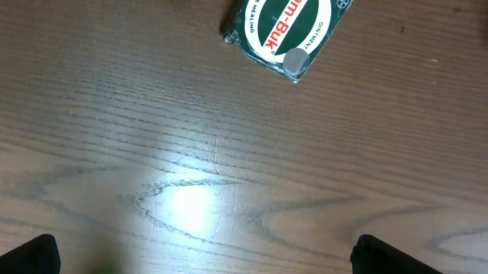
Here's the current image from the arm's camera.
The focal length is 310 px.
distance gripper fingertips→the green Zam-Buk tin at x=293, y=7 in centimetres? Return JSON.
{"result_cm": 16.0}
